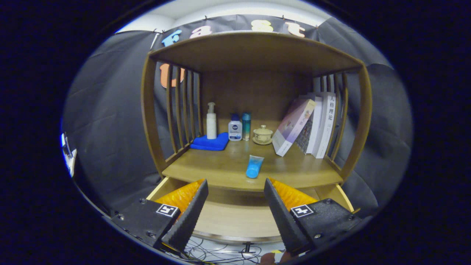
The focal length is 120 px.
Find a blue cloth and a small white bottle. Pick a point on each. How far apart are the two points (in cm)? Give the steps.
Blue cloth: at (215, 144), depth ≈ 44.6 cm
Small white bottle: at (234, 128), depth ≈ 51.4 cm
Offset across the image ≈ 10.5 cm
Depth offset = 51.4 - 44.6 = 6.8 cm
Total distance = sqrt(offset across the image^2 + depth offset^2) = sqrt(10.5^2 + 6.8^2) = 12.5 cm
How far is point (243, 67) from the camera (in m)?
0.417
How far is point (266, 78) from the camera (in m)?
0.468
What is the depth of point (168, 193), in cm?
25.2
